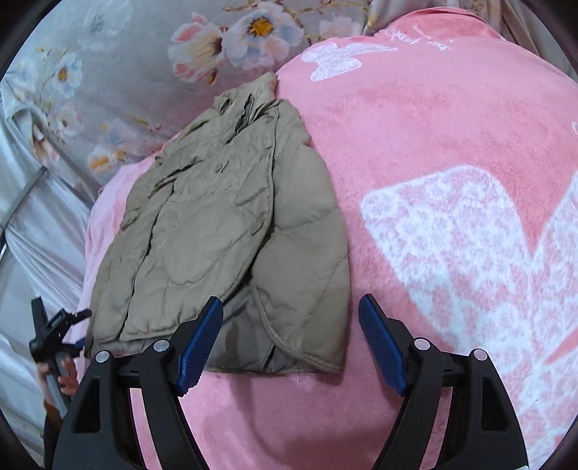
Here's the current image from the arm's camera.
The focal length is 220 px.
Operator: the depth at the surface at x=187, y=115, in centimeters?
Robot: 59.5 cm
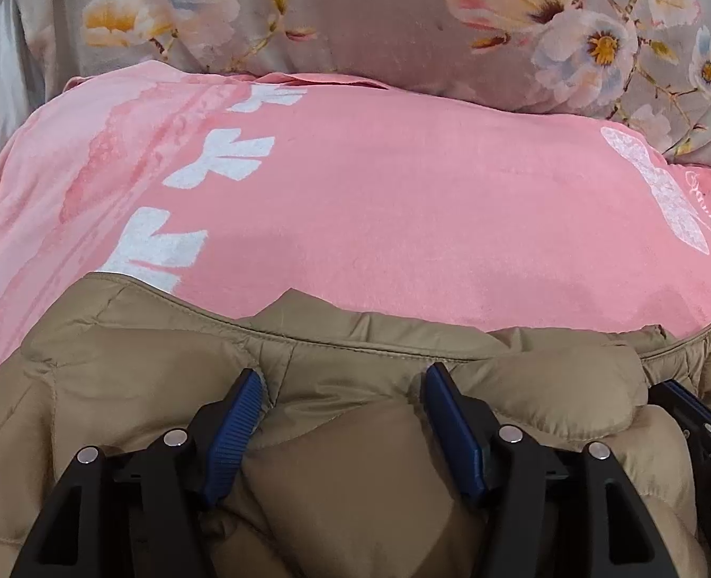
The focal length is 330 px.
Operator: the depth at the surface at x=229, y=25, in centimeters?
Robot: 33.4 cm
